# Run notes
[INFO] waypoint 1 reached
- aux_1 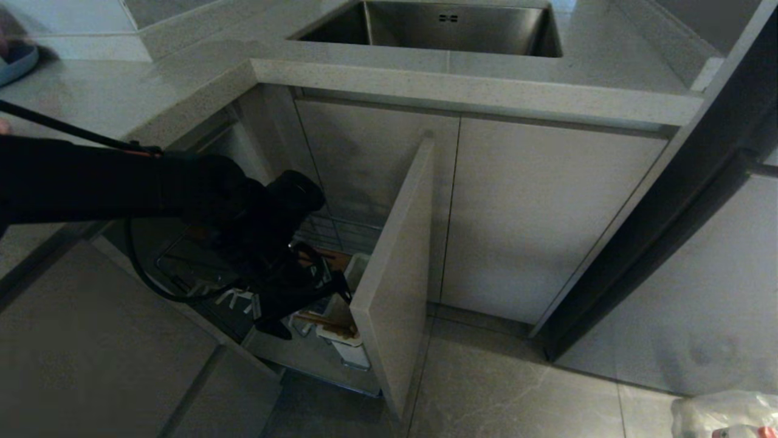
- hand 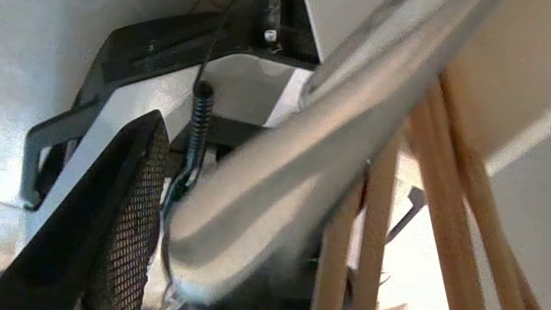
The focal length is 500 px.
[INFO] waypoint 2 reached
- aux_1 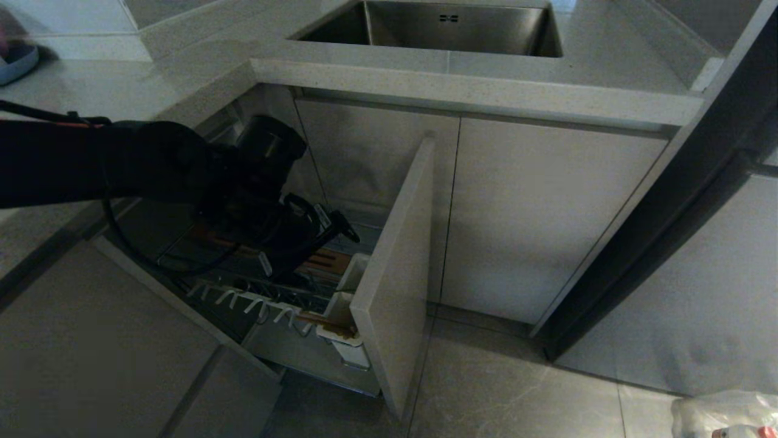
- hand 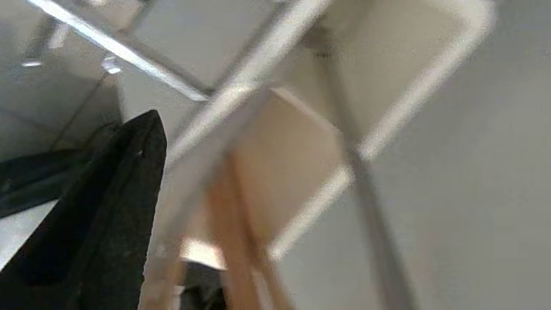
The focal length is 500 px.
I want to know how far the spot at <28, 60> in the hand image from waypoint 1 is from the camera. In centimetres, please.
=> ~80.9 cm
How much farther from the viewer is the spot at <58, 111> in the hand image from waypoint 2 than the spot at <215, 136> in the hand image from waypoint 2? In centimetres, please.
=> ~59.1 cm
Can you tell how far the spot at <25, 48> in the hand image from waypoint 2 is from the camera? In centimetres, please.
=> ~72.0 cm
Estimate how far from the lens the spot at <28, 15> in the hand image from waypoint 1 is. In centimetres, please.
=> ~75.4 cm
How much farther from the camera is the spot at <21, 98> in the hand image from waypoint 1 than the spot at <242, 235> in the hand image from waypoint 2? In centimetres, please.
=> 62.6 cm
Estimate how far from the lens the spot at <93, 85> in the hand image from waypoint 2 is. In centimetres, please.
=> ~77.6 cm
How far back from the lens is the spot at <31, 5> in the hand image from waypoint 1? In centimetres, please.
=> ~74.4 cm
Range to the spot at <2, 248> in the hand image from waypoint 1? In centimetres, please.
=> ~114.0 cm
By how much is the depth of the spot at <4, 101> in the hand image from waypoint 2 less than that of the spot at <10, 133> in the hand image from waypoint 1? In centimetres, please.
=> 16.2 cm
